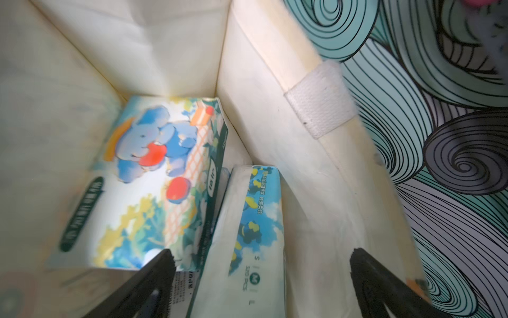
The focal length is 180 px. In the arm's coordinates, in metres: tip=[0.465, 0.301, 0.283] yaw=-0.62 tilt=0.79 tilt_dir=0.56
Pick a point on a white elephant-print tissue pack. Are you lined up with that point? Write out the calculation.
White elephant-print tissue pack: at (256, 234)
Going straight down, the gripper lands at: (244, 247)
Offset right in the picture: about 0.010 m
Offset up in the picture: about 0.006 m
Picture right, in the arm's axes = (cos(yaw), sin(yaw)) = (cos(-0.62), sin(-0.62)) = (0.814, -0.581)
Picture up, in the arm's axes = (-sin(yaw), cos(yaw)) = (0.581, 0.814)
Move = offset right * picture right + offset up * picture up = 0.010 * (0.814, -0.581) + 0.006 * (0.581, 0.814) = (0.012, -0.001) m
Goal = tip + move = (0.465, 0.301) + (0.012, -0.001) = (0.477, 0.300) m
Length of the move = sqrt(0.012^2 + (-0.001)^2) = 0.012 m
Lined up (within 0.02 m)? 0.012 < 0.02, so yes
